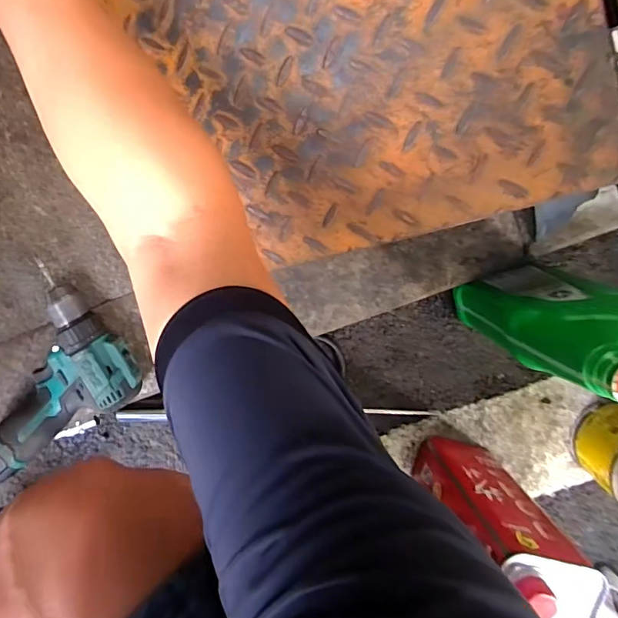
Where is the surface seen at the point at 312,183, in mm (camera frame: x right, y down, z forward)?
(0, -116, 409)

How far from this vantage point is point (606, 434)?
2.029ft

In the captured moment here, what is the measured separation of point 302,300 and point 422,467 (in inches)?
10.43

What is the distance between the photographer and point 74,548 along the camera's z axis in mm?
225

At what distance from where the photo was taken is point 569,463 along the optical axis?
676 mm

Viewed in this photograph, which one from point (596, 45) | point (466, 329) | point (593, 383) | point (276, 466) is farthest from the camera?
point (466, 329)

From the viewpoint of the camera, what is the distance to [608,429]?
62.0 centimetres

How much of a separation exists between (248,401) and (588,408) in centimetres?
57.9

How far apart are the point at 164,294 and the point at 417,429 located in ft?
1.560

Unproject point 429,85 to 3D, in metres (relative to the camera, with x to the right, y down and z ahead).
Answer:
(0.093, -0.182, 0.367)

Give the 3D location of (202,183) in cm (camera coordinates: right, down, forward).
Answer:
(-6.1, -7.1, 24.5)

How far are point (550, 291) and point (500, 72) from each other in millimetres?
218

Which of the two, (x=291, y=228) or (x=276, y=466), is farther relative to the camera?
(x=291, y=228)

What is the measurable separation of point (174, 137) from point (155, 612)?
0.241m

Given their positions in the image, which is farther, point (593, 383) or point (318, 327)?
point (318, 327)

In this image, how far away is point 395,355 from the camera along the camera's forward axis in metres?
0.612

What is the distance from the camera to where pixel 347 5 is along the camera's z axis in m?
0.352

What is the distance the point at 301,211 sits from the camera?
1.366 feet

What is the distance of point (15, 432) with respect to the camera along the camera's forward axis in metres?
0.470

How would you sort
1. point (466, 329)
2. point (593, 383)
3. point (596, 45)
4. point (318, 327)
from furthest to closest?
point (466, 329) > point (318, 327) > point (593, 383) > point (596, 45)

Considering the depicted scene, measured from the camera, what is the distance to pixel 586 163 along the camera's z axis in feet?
1.231

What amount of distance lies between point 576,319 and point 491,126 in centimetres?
18.6

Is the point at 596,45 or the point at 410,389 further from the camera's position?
the point at 410,389
